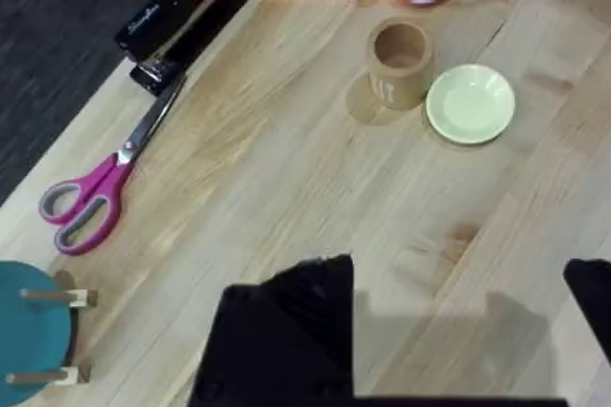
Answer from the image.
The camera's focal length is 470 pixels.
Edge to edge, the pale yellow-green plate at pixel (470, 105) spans 78 millimeters.
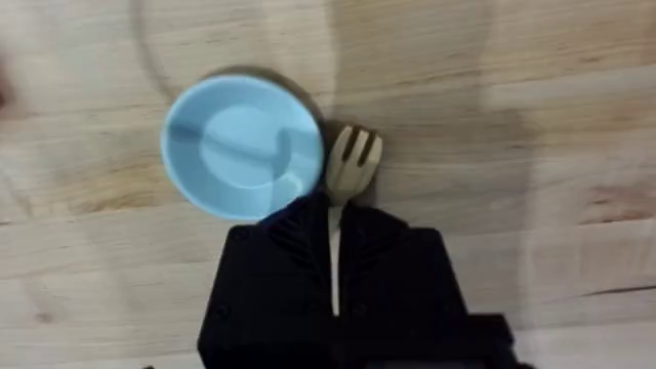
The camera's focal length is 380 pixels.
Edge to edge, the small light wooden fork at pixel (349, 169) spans 26 millimeters.
